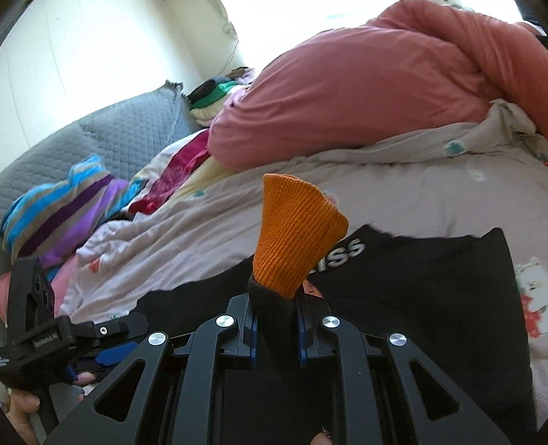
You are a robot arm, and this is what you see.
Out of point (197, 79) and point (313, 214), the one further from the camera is point (197, 79).
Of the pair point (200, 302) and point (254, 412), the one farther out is point (200, 302).
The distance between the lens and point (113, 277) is 40.8 centimeters.
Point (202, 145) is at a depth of 90.5 centimeters.
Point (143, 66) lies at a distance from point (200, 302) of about 221.9 centimeters.
